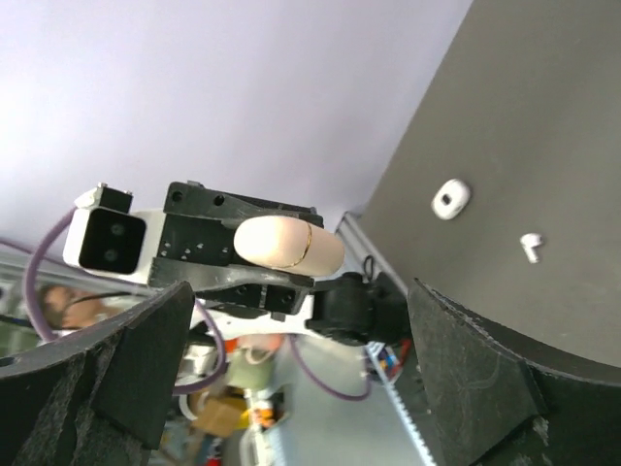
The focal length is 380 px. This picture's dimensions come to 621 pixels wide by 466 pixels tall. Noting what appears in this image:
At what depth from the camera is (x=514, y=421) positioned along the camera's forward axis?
72mm

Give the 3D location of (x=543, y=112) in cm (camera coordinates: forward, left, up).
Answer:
(44.4, -27.6, 14.6)

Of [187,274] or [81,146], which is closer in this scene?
[187,274]

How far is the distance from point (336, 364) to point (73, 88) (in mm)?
630

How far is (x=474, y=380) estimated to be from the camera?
8.9 centimetres

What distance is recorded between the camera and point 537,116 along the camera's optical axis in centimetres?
45.1

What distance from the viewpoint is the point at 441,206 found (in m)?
0.526

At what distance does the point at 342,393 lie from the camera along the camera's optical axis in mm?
658

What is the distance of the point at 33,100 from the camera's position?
1.871 ft

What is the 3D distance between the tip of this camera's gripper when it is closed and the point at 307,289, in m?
0.040

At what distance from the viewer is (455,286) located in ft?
1.636

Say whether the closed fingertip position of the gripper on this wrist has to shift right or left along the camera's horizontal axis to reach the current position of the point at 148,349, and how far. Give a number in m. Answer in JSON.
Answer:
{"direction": "left", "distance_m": 0.041}

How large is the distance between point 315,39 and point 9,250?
0.655m

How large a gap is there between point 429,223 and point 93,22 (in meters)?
0.573

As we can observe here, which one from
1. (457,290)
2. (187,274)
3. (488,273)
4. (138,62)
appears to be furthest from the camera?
(138,62)

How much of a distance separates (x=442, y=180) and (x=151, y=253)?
0.449 metres

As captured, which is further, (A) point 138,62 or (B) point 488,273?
(A) point 138,62

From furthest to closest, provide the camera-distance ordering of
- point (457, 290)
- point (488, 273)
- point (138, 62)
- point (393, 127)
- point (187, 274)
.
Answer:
point (393, 127) → point (138, 62) → point (457, 290) → point (488, 273) → point (187, 274)

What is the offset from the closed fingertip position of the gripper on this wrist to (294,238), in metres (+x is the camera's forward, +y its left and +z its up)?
(0.013, 0.003, 0.019)

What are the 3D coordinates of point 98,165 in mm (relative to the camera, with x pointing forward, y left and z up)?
(641, 360, 120)

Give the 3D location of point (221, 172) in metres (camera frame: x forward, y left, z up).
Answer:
(0.701, 0.163, 0.118)

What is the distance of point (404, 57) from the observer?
67.9 centimetres

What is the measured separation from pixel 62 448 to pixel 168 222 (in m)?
0.200

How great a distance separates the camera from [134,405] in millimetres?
96

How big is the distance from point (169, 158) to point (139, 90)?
11.8 cm

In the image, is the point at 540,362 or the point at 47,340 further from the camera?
the point at 47,340

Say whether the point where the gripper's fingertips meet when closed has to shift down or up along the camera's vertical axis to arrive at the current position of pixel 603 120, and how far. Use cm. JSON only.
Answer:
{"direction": "up", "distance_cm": 13.7}
